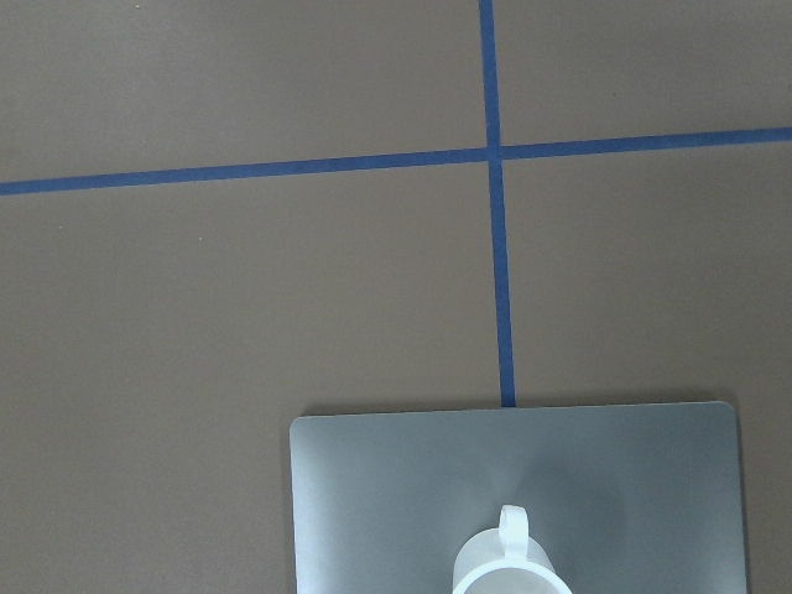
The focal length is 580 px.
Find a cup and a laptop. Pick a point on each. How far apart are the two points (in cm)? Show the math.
Cup: pixel (510, 564), depth ≈ 33.0 cm
Laptop: pixel (371, 495), depth ≈ 40.2 cm
Difference across the image ≈ 8.4 cm
Depth difference = 40.2 - 33.0 = 7.2 cm
Total distance = sqrt(difference across the image^2 + depth difference^2) = sqrt(8.4^2 + 7.2^2) = 11.1 cm
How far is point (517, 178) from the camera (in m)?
0.410
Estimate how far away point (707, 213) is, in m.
0.397
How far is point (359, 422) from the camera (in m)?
0.405
